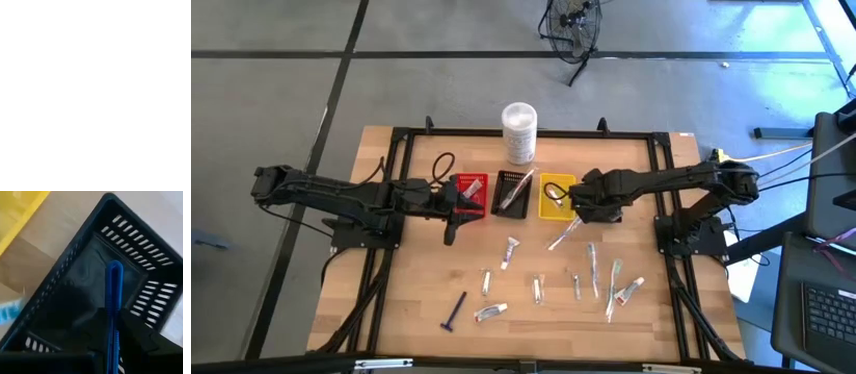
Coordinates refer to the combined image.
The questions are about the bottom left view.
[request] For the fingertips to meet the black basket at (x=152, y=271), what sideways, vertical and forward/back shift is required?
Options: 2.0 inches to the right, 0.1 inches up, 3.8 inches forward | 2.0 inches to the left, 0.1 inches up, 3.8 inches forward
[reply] 2.0 inches to the right, 0.1 inches up, 3.8 inches forward
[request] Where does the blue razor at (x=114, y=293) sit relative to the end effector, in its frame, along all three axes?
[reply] 0.1 inches to the left, 0.7 inches up, 0.3 inches back
